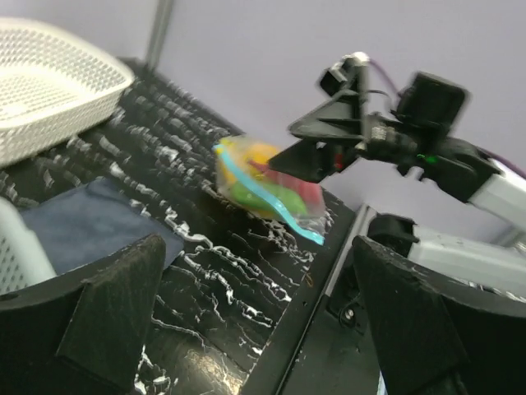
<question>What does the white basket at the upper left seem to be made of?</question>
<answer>White plastic</answer>
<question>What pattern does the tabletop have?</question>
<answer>It is black with white, marble-like veins running across it.</answer>
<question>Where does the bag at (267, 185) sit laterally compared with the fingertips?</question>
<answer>right 5 millimetres</answer>
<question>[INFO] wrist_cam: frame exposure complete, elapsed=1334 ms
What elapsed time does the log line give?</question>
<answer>1334 ms</answer>
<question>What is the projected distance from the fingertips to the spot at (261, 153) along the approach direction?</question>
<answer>~346 millimetres</answer>
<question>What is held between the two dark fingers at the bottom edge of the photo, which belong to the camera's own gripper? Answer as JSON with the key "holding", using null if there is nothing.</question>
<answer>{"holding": null}</answer>
